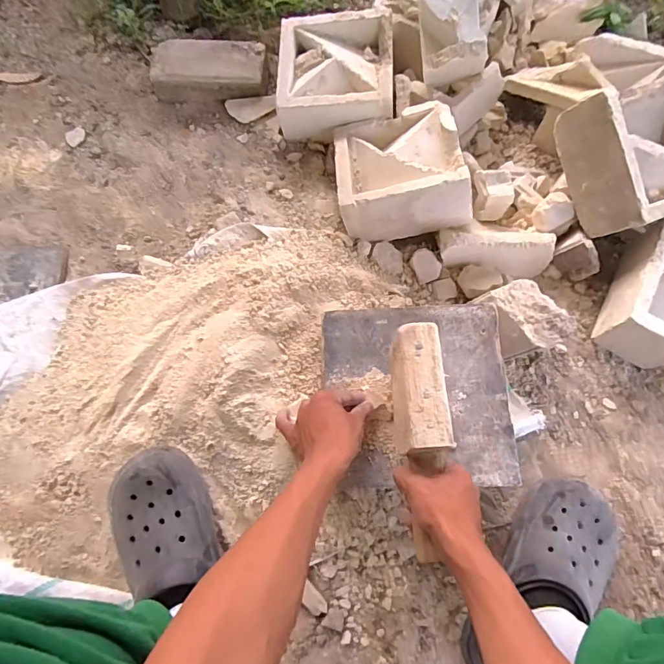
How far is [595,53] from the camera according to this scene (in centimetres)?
85.6

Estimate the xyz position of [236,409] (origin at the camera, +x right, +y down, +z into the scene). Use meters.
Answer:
(-0.126, 0.103, 0.607)

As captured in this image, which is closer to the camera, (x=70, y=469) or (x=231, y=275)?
(x=70, y=469)

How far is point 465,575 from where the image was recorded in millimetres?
409

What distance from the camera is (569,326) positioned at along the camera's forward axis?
0.636 m

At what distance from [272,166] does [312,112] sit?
117 millimetres

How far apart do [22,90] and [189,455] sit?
32.58 inches

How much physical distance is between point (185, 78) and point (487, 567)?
0.902 metres

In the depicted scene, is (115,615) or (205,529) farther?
(205,529)

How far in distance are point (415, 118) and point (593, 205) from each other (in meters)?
0.316

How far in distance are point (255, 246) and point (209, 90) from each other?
1.150 feet

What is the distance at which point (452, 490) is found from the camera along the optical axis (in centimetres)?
47.9

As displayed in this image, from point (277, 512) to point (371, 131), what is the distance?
0.643m

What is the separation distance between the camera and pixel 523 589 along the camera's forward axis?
0.527 metres

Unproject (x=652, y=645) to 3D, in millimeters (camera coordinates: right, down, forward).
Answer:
(273, 267, 392)

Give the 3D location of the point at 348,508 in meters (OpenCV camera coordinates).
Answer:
(0.022, 0.233, 0.609)

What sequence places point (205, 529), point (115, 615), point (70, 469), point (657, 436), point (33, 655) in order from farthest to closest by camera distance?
1. point (657, 436)
2. point (70, 469)
3. point (205, 529)
4. point (115, 615)
5. point (33, 655)

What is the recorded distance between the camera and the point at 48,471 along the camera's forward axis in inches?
23.73

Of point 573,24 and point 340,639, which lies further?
point 573,24

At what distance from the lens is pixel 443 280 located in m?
0.745

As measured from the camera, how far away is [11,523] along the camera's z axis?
60.2cm

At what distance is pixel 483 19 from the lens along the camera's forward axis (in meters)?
0.870

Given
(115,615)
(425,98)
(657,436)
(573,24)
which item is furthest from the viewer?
(573,24)
